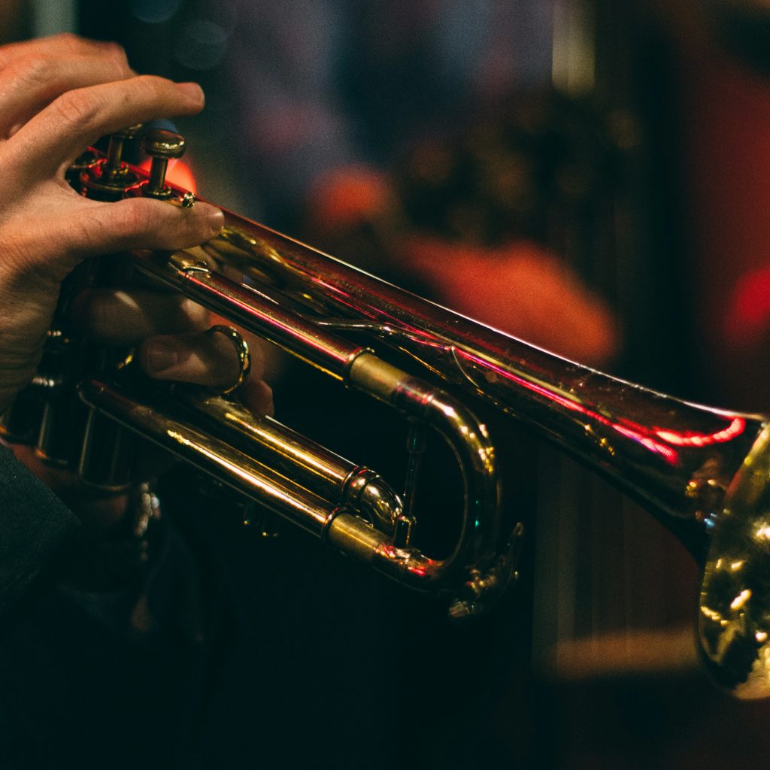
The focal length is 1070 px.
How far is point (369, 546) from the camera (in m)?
0.405
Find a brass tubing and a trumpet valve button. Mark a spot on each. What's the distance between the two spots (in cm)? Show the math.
Brass tubing: pixel (210, 456), depth ≈ 43.3 cm
Trumpet valve button: pixel (160, 159), depth ≈ 42.0 cm
Gap across the image ≈ 11.8 cm
Depth gap = 43.3 - 42.0 = 1.3 cm
Total distance = √(gap across the image² + depth gap²) = √(11.8² + 1.3²) = 11.9 cm
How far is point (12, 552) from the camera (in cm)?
39.8
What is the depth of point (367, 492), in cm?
41.6
